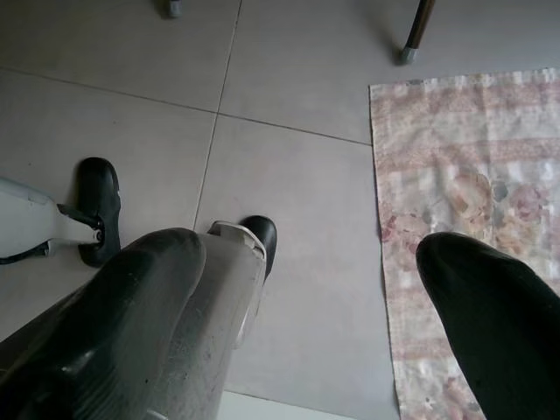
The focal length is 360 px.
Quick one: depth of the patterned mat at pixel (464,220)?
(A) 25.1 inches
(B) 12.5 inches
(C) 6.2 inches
A
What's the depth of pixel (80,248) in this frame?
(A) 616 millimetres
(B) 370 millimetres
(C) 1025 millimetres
A
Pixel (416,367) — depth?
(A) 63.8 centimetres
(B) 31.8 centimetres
A
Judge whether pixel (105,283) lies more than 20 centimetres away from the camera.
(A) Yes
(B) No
B
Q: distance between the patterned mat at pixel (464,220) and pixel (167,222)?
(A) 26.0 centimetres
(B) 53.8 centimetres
B
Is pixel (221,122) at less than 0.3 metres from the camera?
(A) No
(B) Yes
A
